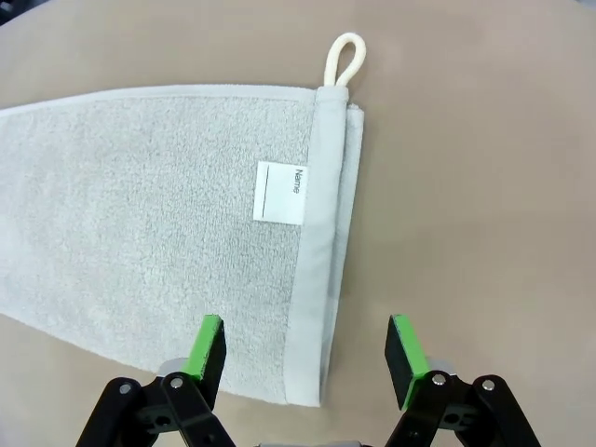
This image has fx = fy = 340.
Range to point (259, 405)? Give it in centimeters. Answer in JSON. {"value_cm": 20.1}
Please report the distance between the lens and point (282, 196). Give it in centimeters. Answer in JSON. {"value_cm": 17.9}
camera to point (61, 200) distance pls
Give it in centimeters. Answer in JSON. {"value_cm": 19.8}
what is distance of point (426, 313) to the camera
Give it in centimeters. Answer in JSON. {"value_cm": 17.9}
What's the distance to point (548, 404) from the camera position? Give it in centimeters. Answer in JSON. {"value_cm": 17.7}
